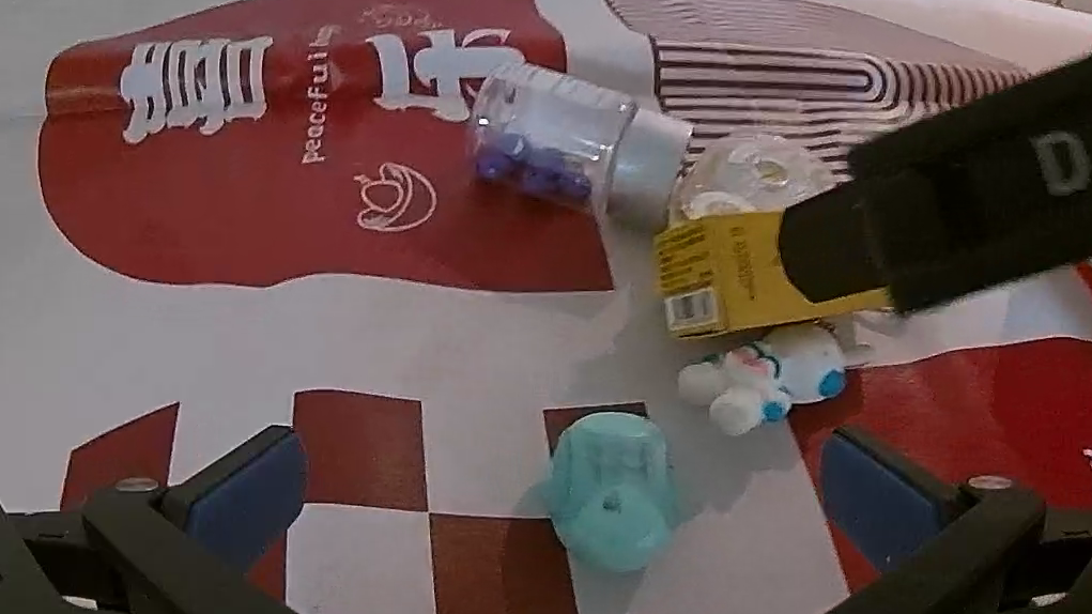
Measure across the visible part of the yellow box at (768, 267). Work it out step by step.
Actual size: about 2.9 cm
Opposite edges: (760, 213), (777, 325)
Size in the image = sqrt((777 - 760)^2 + (325 - 213)^2) = 113 px
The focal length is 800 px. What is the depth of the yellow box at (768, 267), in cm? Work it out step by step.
Distance = focal length * actual size / size in the image = 800 * 2.9 / 113 = 20.5 cm
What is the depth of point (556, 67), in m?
0.32
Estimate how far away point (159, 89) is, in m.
0.28
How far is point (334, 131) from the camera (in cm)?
28.3
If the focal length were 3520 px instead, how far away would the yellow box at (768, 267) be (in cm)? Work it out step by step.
Distance = focal length * actual size / size in the image = 3520 * 2.9 / 113 = 90.3 cm
